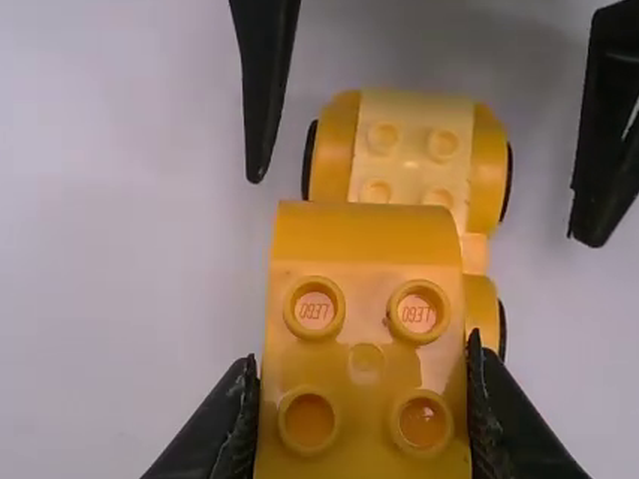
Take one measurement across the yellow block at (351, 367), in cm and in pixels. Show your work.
Actual size ≈ 3.1 cm
Opposite edges: (262, 367), (464, 367)
Size in the image = 464 - 262 = 202 px
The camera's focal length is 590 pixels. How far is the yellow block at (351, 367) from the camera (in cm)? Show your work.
Depth = focal length · actual size / size in the image = 590 · 3.1 / 202 = 9.1 cm
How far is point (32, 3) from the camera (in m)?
0.22
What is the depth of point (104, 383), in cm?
17.9
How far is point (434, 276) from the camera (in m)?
0.10
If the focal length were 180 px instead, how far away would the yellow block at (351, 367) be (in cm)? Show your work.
Depth = focal length · actual size / size in the image = 180 · 3.1 / 202 = 2.8 cm
